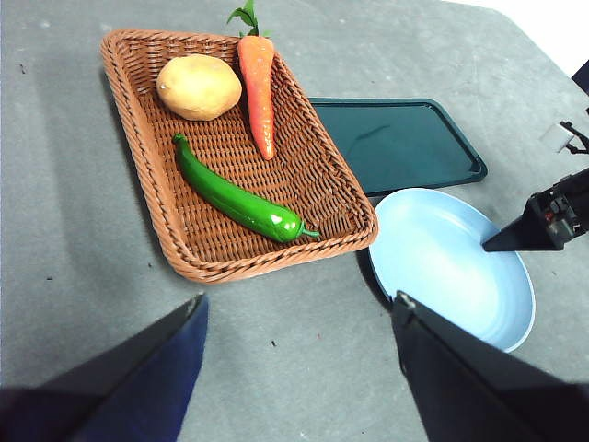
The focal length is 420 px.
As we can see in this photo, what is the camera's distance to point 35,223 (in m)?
0.34

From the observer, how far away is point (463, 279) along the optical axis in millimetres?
466

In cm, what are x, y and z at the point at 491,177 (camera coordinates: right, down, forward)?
(27.3, -6.4, 60.4)

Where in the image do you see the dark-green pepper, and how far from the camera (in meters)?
[241, 200], 0.371 meters

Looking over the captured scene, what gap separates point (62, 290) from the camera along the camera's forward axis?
31.6cm

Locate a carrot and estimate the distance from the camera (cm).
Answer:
(257, 87), 44.5 cm

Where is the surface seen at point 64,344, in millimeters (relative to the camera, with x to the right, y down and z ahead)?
(-167, 87, 296)

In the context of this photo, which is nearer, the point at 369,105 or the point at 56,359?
the point at 56,359

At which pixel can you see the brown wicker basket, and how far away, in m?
(277, 263), 0.324 m

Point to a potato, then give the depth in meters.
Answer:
[198, 87], 0.401 meters

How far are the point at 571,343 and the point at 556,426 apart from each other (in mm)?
498

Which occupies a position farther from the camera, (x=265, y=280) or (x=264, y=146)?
(x=264, y=146)

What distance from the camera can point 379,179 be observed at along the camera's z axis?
1.675 ft

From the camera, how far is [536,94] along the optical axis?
32.46 inches

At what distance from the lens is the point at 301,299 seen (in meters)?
0.38

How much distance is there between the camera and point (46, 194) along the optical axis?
1.166 ft

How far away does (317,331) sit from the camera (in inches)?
14.50

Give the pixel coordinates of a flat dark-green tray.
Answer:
(395,143)

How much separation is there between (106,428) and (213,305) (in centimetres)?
28.1

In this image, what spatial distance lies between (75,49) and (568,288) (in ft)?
2.12

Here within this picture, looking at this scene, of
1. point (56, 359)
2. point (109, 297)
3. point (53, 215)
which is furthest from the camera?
point (53, 215)

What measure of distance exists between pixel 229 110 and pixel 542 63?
2.641ft
